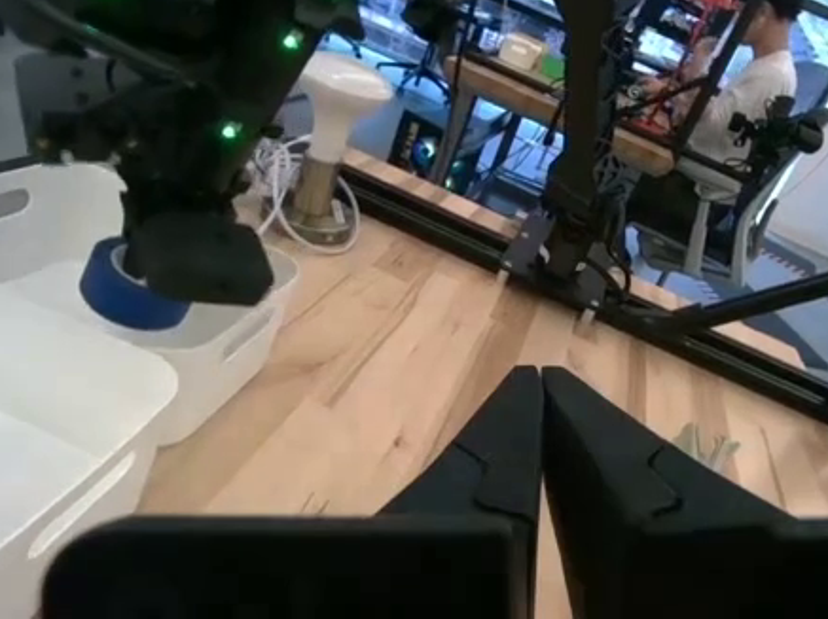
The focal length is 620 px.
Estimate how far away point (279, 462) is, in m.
0.379
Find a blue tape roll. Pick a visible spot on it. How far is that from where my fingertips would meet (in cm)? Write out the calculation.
Where the fingertips would meet: at (542, 391), depth ≈ 11.0 cm
Blue tape roll: at (122, 300), depth ≈ 34.5 cm
Ahead = object depth - fingertip depth = 34.5 - 11.0 = 23.5 cm
Right of the fingertips ≈ -21.5 cm
Down from the fingertips ≈ -1.0 cm
Total distance = √(ahead² + right² + down²) = √(23.5² + (-21.5)² + (-1.0)²) = 31.9 cm
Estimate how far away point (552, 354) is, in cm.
60.8
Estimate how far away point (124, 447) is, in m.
0.263
